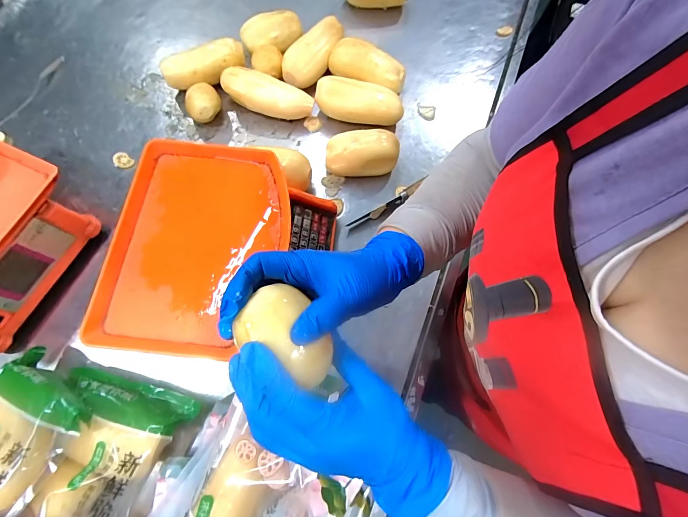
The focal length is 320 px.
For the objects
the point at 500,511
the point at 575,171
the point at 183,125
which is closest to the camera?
the point at 575,171

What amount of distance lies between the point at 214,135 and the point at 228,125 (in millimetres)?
34

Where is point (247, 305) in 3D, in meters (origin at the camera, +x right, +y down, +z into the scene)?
(-0.068, 0.033, 0.229)

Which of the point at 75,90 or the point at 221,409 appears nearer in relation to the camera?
the point at 221,409

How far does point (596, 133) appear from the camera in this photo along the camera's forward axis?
0.19m

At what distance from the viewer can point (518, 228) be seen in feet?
0.76

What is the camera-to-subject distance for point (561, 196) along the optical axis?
0.676 ft

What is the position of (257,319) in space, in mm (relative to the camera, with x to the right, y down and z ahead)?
(-61, 42, 224)

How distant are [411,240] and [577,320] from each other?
13.4 cm

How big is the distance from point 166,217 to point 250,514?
14.71 inches

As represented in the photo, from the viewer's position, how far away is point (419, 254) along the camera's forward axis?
0.29 m

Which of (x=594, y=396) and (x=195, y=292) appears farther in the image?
(x=195, y=292)

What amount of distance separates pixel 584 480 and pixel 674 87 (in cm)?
21.3

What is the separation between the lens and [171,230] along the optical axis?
43.1cm

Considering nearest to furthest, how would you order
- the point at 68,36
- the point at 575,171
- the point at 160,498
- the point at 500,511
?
the point at 575,171 < the point at 500,511 < the point at 160,498 < the point at 68,36

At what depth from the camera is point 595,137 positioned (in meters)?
0.19

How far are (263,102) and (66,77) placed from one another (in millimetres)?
426

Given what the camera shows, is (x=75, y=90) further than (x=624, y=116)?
Yes

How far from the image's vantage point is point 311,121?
2.040ft

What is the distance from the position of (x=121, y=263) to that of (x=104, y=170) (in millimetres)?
287

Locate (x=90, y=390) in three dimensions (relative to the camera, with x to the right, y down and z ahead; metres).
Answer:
(-0.338, 0.177, 0.429)

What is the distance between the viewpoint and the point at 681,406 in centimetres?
15.4

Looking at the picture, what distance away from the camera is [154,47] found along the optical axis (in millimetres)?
689
